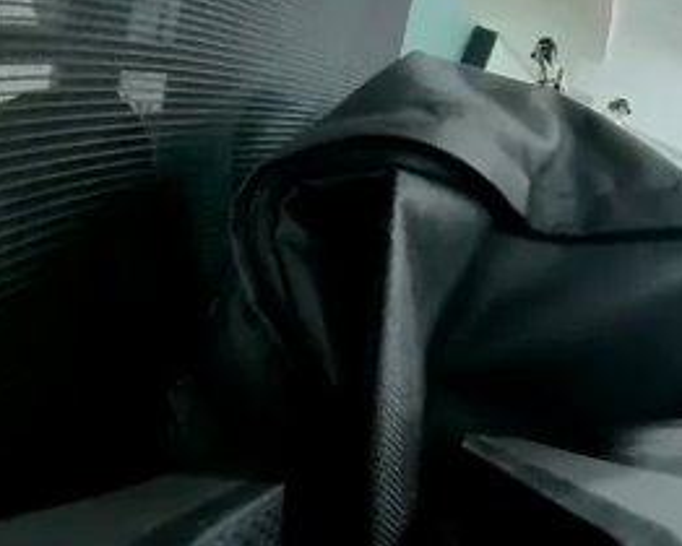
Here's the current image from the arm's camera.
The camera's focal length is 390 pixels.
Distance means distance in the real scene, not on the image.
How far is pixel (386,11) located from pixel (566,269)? 30.0 centimetres
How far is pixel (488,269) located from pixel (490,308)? 1.2 centimetres
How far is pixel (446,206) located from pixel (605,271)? 6.0 centimetres
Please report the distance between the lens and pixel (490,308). 11.2 centimetres
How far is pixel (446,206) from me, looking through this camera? 10.7 centimetres
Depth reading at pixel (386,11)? 30.3 centimetres
